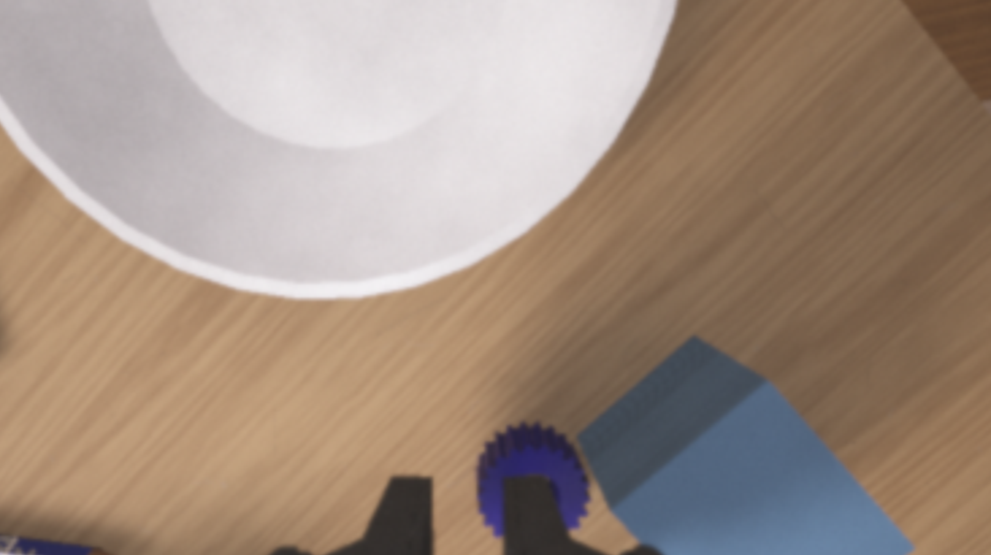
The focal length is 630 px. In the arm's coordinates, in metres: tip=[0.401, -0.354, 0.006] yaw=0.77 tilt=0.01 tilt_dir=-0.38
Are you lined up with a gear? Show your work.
Gear: pixel (532, 458)
Going straight down, the gripper lands at: (468, 471)
Gap right in the picture ≈ 0.015 m
Gap up in the picture ≈ 0.010 m
Picture right, in the arm's axes = (cos(yaw), sin(yaw)) = (cos(0.77), sin(0.77)) = (0.718, 0.696)
Picture up, in the arm's axes = (-sin(yaw), cos(yaw)) = (-0.696, 0.718)
Move = gap right × picture right + gap up × picture up = 0.015 × (0.718, 0.696) + 0.010 × (-0.696, 0.718) = (0.004, 0.018) m
Goal = tip + move = (0.401, -0.354) + (0.004, 0.018) = (0.405, -0.336) m
Distance to move = √(0.004² + 0.018²) = 0.018 m
Lined up (within 0.02 m)? 0.018 < 0.02, so yes
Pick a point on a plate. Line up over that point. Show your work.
Plate: pixel (307, 25)
Going straight down, the gripper lands at: (468, 471)
Gap right in the picture ≈ -0.036 m
Gap up in the picture ≈ 0.110 m
Picture right, in the arm's axes = (cos(yaw), sin(yaw)) = (cos(0.77), sin(0.77)) = (0.718, 0.696)
Picture up, in the arm's axes = (-sin(yaw), cos(yaw)) = (-0.696, 0.718)
Move = gap right × picture right + gap up × picture up = -0.036 × (0.718, 0.696) + 0.110 × (-0.696, 0.718) = (-0.102, 0.054) m
Goal = tip + move = (0.401, -0.354) + (-0.102, 0.054) = (0.299, -0.300) m
Distance to move = √((-0.102)² + 0.054²) = 0.115 m
Lined up before the move (within 0.02 m)? 0.115 ≥ 0.02, so no
